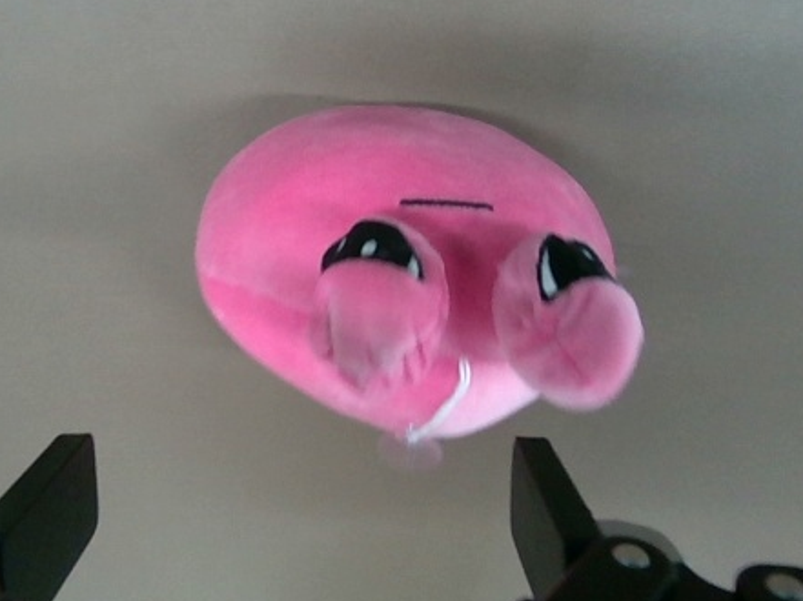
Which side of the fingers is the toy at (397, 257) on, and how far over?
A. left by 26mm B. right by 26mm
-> B
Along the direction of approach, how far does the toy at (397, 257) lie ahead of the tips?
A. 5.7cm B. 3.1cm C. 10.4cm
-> A
